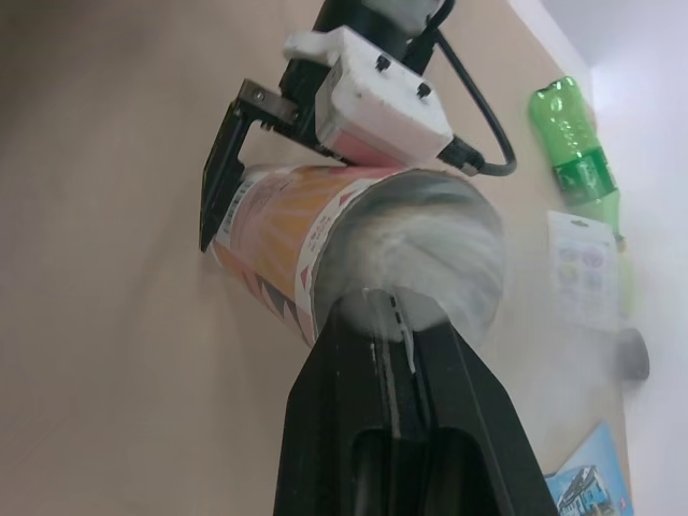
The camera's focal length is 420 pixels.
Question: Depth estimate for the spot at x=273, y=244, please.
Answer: 12.5 centimeters

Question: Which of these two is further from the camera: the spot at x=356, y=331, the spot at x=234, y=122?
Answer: the spot at x=234, y=122

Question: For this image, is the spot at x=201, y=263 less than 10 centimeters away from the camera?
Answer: nope

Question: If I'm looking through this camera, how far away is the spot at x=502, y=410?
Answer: 6.3 centimeters

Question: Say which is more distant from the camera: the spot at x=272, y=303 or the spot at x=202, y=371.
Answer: the spot at x=202, y=371

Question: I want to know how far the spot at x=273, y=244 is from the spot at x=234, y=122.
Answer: 8.8 centimeters

